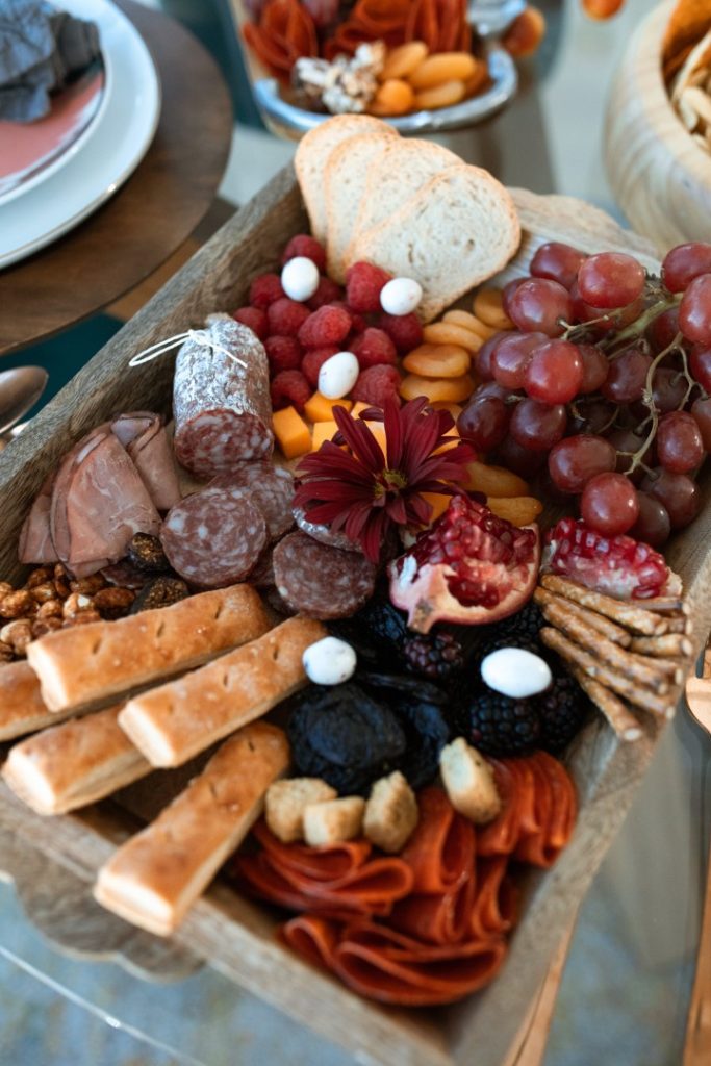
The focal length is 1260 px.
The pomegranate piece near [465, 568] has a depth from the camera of 58.7 centimeters.
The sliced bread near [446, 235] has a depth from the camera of 71.3 centimeters.
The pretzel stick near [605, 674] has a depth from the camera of 56.4 centimeters.
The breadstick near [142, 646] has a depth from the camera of 55.5 centimeters.
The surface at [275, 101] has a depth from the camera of 86.7 centimeters.
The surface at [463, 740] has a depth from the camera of 54.7 centimeters.
